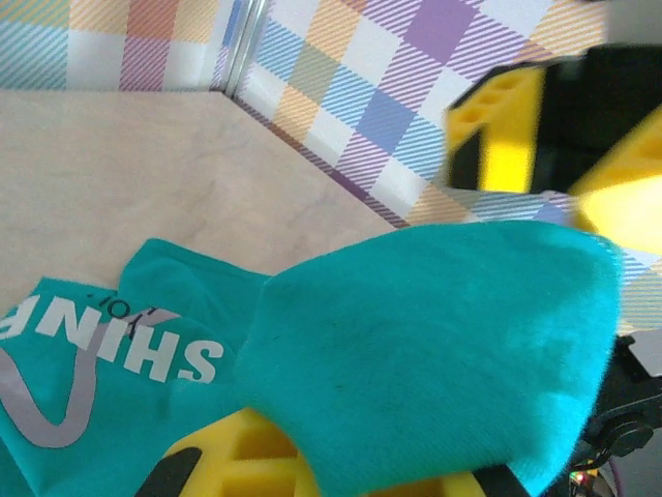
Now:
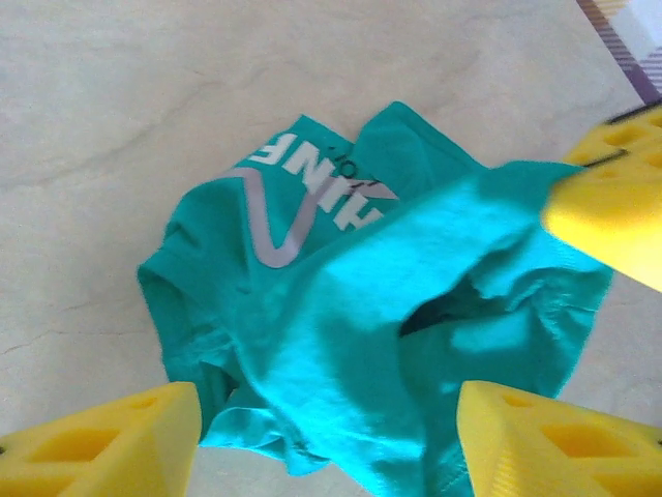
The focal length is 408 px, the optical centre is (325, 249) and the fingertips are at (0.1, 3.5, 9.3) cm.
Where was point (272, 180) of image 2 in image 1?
[24, 351]
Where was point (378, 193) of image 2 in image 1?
[161, 317]
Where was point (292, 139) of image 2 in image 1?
[35, 300]
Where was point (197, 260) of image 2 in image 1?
out of view
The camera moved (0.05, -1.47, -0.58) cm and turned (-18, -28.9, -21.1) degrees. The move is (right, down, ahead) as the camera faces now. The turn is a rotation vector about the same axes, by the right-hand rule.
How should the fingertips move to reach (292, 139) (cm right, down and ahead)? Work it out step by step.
Match in image 1: (35, 300)
Lens distortion: small
Without the rotation = (35, 300) rotated by (18, 28.9, 21.1) degrees = (293, 115)
Parallax in y = 115 - 139 = -24 px
Pixels from centre = 115 - 249 = -134 px
Depth = (focal length * move down - pixels from centre * move ahead) / parallax = (408 * (-1.47) - (-134) * (-0.58)) / (-24) = (-599.76 - 77.72) / (-24) = -677.48 / (-24) = 28.2 cm
Right of the camera = (x - centre x) * depth / focal length = (292 - 325) * 28.2 / 408 = -2.3 cm
Down from the camera = (y - centre y) * depth / focal length = (139 - 249) * 28.2 / 408 = -7.6 cm
From the fingertips = (right, down, depth) - fingertips = (-2.3, -7.6, 28.2) - (0.1, 3.5, 9.3) = (-2.4, -11.1, 18.9) cm
Between the fingers? no
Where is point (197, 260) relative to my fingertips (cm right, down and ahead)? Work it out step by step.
Match in image 1: out of view, so can't triangulate
Estimated depth ≈ 25.3 cm
Right of the camera = (x - centre x) * depth / focal length = (197 - 325) * 25.3 / 408 = -7.9 cm
Down from the camera = (y - centre y) * depth / focal length = (260 - 249) * 25.3 / 408 = 0.7 cm
From the fingertips = (right, down, depth) - fingertips = (-7.9, 0.7, 25.3) - (0.1, 3.5, 9.3) = (-8.0, -2.8, 16.0) cm
Between the fingers? no
